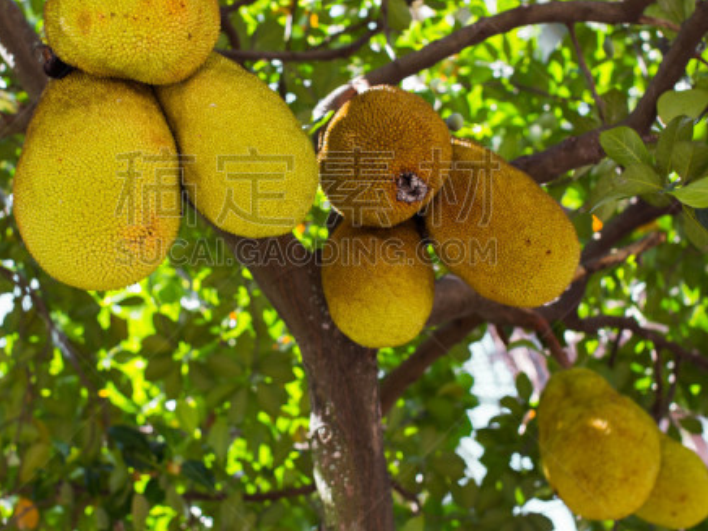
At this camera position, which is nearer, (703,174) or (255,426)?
(703,174)

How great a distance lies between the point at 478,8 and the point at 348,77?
565 mm

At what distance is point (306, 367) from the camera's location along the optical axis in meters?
1.67

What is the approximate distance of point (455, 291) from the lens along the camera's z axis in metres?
1.83

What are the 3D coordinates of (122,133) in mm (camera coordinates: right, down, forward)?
(-291, -165, 1166)

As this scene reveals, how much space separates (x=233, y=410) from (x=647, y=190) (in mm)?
1132

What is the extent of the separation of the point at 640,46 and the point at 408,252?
1.60 m

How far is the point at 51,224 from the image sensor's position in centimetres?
115

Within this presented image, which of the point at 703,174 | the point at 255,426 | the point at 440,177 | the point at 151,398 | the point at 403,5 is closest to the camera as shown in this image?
the point at 703,174

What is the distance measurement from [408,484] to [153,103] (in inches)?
62.1

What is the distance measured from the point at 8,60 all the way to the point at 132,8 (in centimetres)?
73

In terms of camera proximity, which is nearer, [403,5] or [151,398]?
[403,5]

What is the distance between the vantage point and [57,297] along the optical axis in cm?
239

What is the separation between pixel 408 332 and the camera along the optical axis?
5.06ft

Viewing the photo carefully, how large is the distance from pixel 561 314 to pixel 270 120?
3.25ft

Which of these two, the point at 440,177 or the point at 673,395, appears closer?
the point at 440,177

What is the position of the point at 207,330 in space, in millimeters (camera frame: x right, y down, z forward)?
(-321, 141, 2053)

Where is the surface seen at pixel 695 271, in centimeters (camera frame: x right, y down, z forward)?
(98, 2, 278)

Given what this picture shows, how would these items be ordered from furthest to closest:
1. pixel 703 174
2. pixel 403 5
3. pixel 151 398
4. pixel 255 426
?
pixel 151 398, pixel 255 426, pixel 403 5, pixel 703 174

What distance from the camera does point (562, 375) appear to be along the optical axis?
7.12 feet

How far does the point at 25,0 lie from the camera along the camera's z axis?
2866mm

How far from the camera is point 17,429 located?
2137 mm

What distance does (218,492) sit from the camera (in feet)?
6.98
